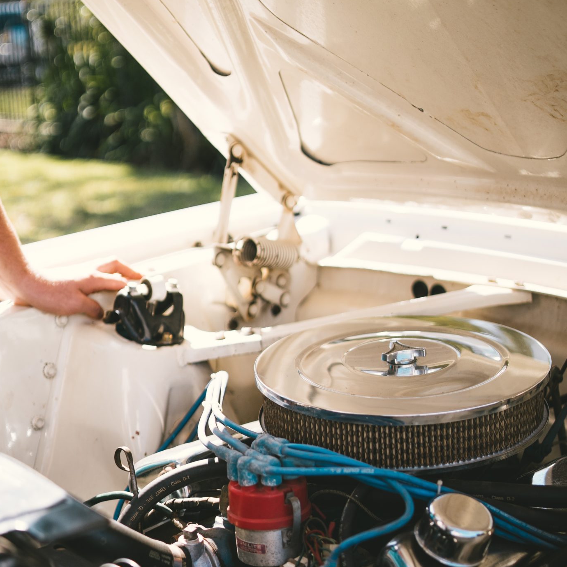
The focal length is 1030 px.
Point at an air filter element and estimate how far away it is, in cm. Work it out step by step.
Location: (407, 390)
Edge pixels: (258, 386), (542, 392)
Apparent size = √((542 - 258)² + (392 - 386)²) = 284 px
Actual size ≈ 33.8 cm
Depth = focal length · actual size / apparent size = 1030 · 33.8 / 284 = 122.6 cm
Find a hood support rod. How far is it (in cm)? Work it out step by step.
Location: (228, 192)
Edge pixels: (220, 244), (237, 144)
Apparent size = √((237 - 220)² + (244 - 144)²) = 101 px
Actual size ≈ 18.4 cm
Depth = focal length · actual size / apparent size = 1030 · 18.4 / 101 = 187.6 cm
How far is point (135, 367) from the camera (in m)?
1.531
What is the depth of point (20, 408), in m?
1.481
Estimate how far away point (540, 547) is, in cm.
113.7
